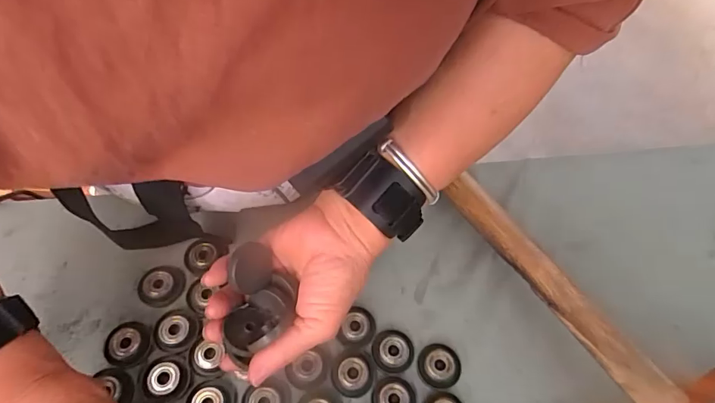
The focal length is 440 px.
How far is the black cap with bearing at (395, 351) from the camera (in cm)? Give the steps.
Edges: (392, 329), (392, 373)
Physical size ≈ 3.3 cm
Size in the image = 373 - 329 = 44 px
Distance = focal length * physical size / size in the image = 440 * 3.3 / 44 = 33.0 cm
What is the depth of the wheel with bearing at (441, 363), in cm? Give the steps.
Edges: (439, 343), (439, 388)
Physical size ≈ 3.4 cm
Size in the image = 388 - 343 = 45 px
Distance = focal length * physical size / size in the image = 440 * 3.4 / 45 = 33.2 cm
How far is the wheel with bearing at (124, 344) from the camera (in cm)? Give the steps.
Edges: (104, 344), (150, 344)
Physical size ≈ 3.4 cm
Size in the image = 150 - 104 = 46 px
Distance = focal length * physical size / size in the image = 440 * 3.4 / 46 = 32.5 cm
